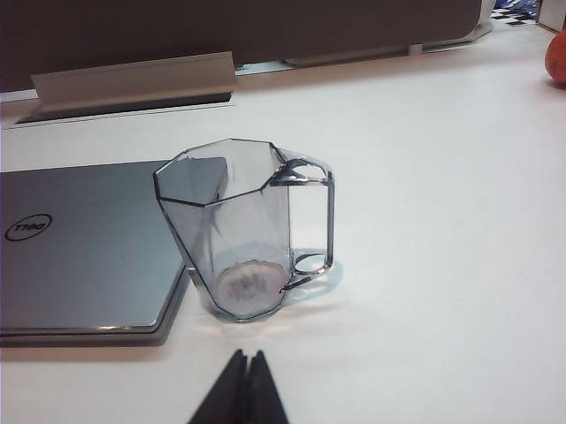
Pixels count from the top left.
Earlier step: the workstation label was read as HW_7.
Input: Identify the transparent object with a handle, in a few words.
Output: A clear cup
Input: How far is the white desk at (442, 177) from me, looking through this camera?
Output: about 392mm
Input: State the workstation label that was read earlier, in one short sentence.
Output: The workstation label was HW_7.
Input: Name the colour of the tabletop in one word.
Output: White
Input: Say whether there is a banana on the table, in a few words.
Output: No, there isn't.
